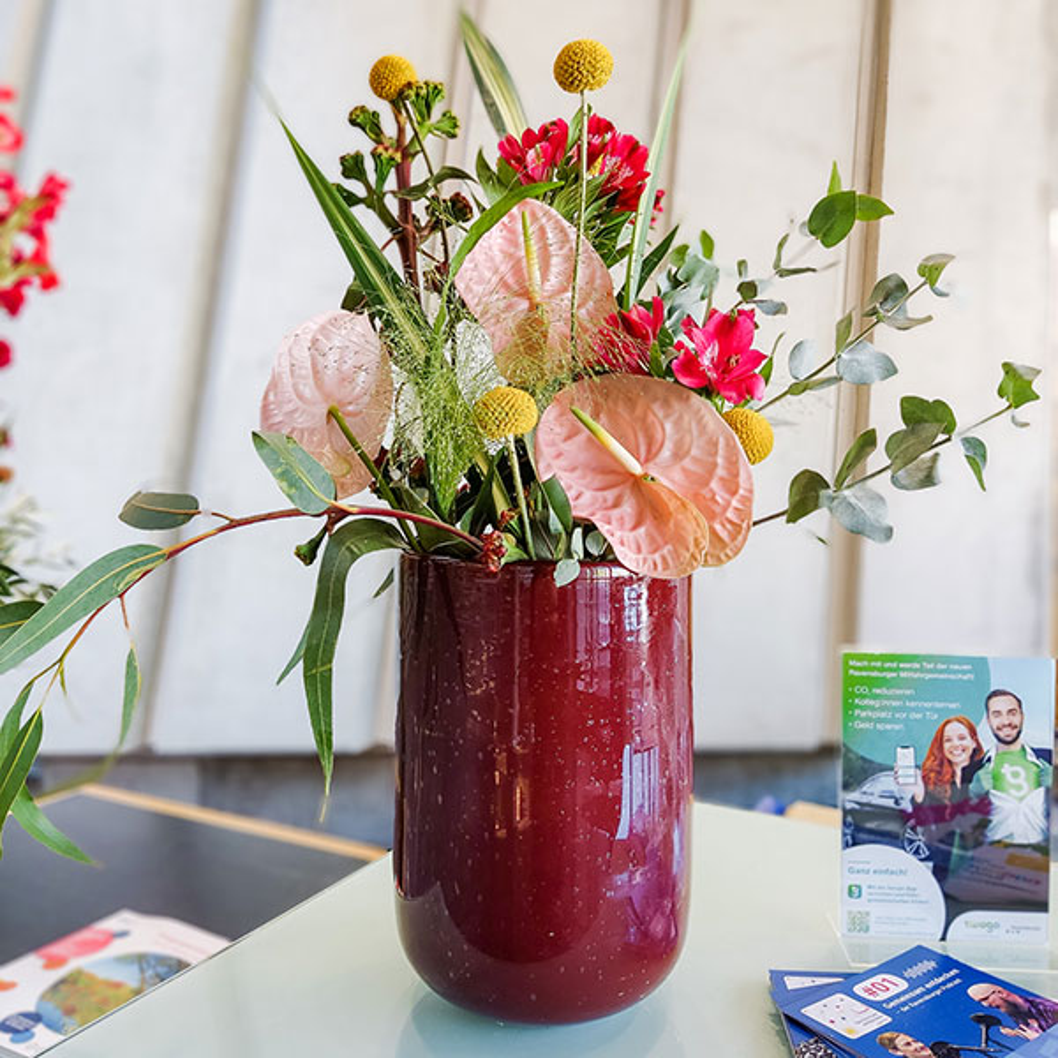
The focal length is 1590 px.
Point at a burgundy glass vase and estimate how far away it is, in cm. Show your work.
Location: (542, 785)
Opposite edges: (538, 563), (545, 1021)
Span in pixels = √((545 - 538)² + (1021 - 563)²) = 458 px
Physical span ≈ 29.4 cm
Distance = focal length · physical span / span in pixels = 1590 · 29.4 / 458 = 102.1 cm
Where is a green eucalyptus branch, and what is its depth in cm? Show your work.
Location: (891, 462)
Opposite edges: (755, 528), (1013, 408)
Span in pixels = √((1013 - 755)² + (528 - 408)²) = 285 px
Physical span ≈ 18.6 cm
Distance = focal length · physical span / span in pixels = 1590 · 18.6 / 285 = 103.8 cm
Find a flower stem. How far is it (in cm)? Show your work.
Location: (581, 219)
Opposite edges: (573, 353), (584, 96)
Span in pixels = √((584 - 573)² + (353 - 96)²) = 257 px
Physical span ≈ 15.5 cm
Distance = focal length · physical span / span in pixels = 1590 · 15.5 / 257 = 95.9 cm
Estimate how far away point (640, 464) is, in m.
0.963
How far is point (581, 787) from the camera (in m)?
1.006
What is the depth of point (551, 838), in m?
1.007
